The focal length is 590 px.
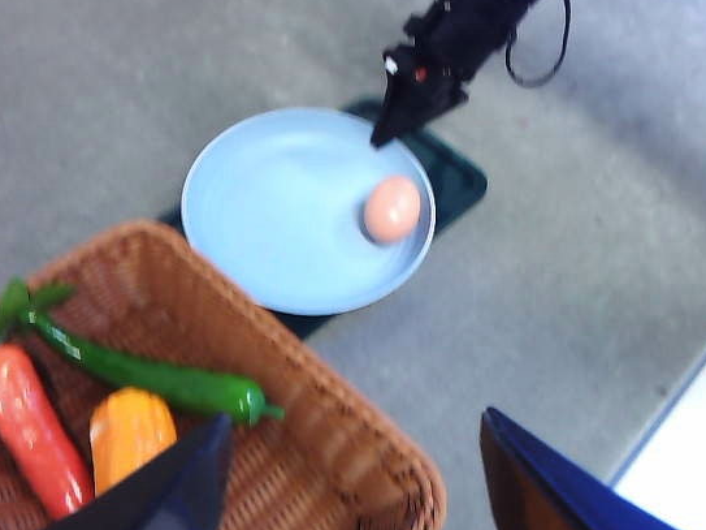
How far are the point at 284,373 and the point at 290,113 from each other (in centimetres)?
26.7

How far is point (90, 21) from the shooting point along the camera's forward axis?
654 mm

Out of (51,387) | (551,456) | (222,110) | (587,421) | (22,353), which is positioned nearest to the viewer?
(551,456)

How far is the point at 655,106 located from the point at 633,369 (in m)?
0.326

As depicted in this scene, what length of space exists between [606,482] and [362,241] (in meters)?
0.257

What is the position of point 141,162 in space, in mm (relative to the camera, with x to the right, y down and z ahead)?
(-191, -92, 542)

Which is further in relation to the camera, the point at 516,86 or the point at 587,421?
the point at 516,86

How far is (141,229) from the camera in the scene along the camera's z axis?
0.417 metres

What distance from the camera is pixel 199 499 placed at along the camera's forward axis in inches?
3.99

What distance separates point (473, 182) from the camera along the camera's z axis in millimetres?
544

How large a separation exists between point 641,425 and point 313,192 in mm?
321

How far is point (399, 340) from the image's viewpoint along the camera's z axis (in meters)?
0.452

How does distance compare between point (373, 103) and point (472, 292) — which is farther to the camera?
point (373, 103)

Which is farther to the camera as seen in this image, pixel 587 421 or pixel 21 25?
pixel 21 25

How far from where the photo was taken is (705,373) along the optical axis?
45.3 cm

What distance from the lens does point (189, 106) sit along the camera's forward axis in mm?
587

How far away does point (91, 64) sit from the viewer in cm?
61.5

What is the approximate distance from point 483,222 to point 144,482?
0.462m

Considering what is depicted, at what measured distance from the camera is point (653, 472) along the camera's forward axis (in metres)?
0.407

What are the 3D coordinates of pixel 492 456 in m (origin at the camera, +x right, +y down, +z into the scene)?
(0.027, 0.037, 0.113)

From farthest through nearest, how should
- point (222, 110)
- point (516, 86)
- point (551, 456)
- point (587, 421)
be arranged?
1. point (516, 86)
2. point (222, 110)
3. point (587, 421)
4. point (551, 456)

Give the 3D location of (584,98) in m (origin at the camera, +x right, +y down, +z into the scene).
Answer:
(0.246, -0.177, 0.632)

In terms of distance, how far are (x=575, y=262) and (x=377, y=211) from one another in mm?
178
